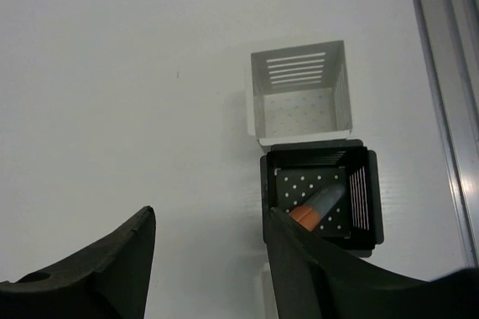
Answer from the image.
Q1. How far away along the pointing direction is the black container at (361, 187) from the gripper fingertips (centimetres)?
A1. about 7.9 centimetres

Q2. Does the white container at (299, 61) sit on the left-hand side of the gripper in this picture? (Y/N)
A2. N

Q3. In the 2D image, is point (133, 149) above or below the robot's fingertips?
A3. above

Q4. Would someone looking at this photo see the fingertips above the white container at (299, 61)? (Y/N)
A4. N

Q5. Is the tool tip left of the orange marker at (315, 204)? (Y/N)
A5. Y

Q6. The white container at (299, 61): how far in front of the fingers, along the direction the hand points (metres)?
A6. about 0.180 metres

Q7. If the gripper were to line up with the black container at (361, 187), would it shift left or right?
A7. right

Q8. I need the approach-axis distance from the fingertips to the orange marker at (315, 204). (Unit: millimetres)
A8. about 80 millimetres

